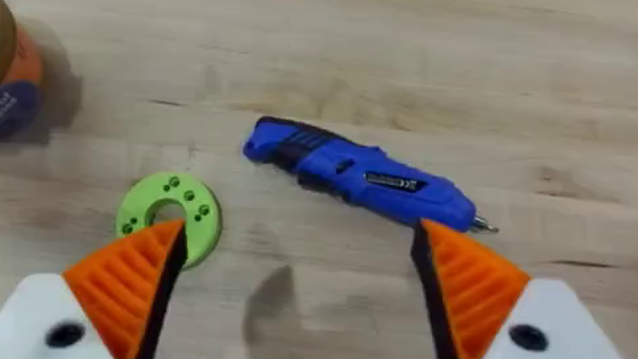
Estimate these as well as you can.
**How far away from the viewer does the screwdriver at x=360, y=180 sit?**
0.405 m

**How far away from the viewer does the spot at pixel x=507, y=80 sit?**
0.475 m

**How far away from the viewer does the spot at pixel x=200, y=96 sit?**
0.459 m

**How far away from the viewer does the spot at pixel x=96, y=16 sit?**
0.478 m

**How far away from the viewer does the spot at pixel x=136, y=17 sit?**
0.479 m

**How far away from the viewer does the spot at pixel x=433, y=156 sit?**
0.452 m

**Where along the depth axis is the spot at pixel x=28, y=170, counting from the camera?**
0.434 m

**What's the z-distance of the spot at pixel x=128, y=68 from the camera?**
0.464 m

